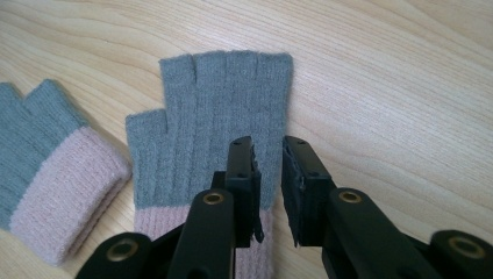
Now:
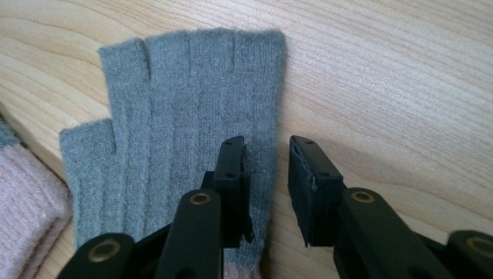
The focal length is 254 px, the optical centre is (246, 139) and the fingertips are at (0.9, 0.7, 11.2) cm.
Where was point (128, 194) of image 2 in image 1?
[177, 161]
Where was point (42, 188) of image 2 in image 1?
[111, 156]
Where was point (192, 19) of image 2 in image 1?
[226, 43]
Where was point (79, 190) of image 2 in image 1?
[139, 158]
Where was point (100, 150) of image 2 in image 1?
[156, 130]
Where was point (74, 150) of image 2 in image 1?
[137, 129]
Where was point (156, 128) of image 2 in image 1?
[200, 115]
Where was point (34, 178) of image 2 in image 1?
[104, 149]
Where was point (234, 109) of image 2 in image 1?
[256, 104]
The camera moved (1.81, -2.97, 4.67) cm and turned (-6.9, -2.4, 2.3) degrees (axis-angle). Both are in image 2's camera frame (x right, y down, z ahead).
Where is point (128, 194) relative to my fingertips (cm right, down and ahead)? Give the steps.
Match in image 1: (177, 161)
Lens distortion: small
Corrected for the turn = (177, 161) rotated by (6.9, 2.4, -2.3) degrees = (189, 133)
Shift in x = 189 - 128 = 61 px
Pixels from centre = 189 - 246 = -57 px
Depth = (focal length * move right - pixels from centre * move ahead) / shift = (254 * 1.81 - (-57) * 4.67) / 61 = (459.74 - (-266.19)) / 61 = 725.93 / 61 = 11.9 cm
Right of the camera = (x - centre x) * depth / focal length = (128 - 246) * 11.9 / 254 = -5.5 cm
Down from the camera = (y - centre y) * depth / focal length = (194 - 139) * 11.9 / 254 = 2.6 cm
Offset = (right, down, depth) - fingertips = (-5.5, 2.6, 11.9) - (0.9, 0.7, 11.2) = (-6.4, 1.9, 0.7) cm
Between the fingers? no
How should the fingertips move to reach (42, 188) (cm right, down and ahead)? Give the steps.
Match in image 1: (111, 156)
Lens distortion: small
Corrected for the turn = (111, 156) rotated by (6.9, 2.4, -2.3) degrees = (125, 130)
Shift in x = 125 - 42 = 83 px
Pixels from centre = 125 - 246 = -121 px
Depth = (focal length * move right - pixels from centre * move ahead) / shift = (254 * 1.81 - (-121) * 4.67) / 83 = (459.74 - (-565.07)) / 83 = 1024.81 / 83 = 12.3 cm
Right of the camera = (x - centre x) * depth / focal length = (42 - 246) * 12.3 / 254 = -9.9 cm
Down from the camera = (y - centre y) * depth / focal length = (188 - 139) * 12.3 / 254 = 2.4 cm
Offset = (right, down, depth) - fingertips = (-9.9, 2.4, 12.3) - (0.9, 0.7, 11.2) = (-10.8, 1.7, 1.1) cm
Between the fingers? no
